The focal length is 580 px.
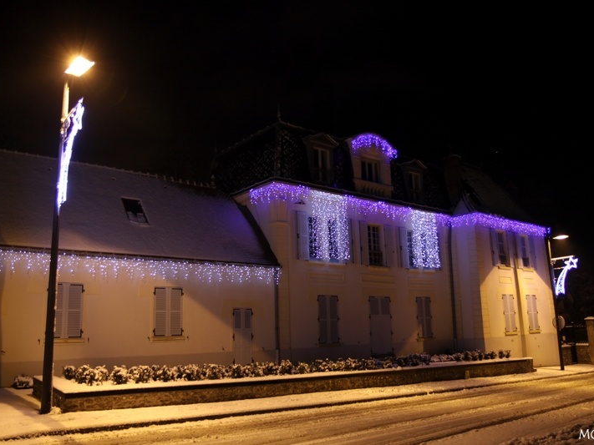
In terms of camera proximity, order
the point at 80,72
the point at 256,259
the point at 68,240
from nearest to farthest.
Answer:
the point at 80,72 < the point at 68,240 < the point at 256,259

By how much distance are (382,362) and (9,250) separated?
39.3 ft

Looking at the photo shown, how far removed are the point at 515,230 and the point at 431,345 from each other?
8595 mm

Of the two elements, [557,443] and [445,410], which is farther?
[445,410]

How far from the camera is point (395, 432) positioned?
10520mm

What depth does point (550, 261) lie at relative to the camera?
31832mm

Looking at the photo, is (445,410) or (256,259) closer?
(445,410)

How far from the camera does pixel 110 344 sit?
17845 millimetres

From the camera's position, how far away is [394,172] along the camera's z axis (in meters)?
28.1

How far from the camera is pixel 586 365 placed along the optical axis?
1156 inches

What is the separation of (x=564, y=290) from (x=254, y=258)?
21690 millimetres

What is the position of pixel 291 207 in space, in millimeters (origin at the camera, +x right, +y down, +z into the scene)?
(-200, -605, 23191)

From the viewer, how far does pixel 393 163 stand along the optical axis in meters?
28.3

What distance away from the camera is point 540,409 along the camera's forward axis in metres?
13.4

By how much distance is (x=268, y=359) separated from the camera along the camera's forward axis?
21263mm

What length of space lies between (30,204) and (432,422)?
13.7m

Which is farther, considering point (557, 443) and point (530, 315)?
point (530, 315)

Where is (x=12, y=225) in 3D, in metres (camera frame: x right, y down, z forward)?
(-8.31, 0.10, 16.90)

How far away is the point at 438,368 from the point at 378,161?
10.6m

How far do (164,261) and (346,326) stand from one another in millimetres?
8586

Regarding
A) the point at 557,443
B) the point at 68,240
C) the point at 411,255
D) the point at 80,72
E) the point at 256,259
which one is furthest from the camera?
the point at 411,255

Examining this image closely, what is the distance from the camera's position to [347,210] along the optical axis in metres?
24.9

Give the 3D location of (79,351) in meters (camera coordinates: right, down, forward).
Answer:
(-6.47, 3.86, 17.23)
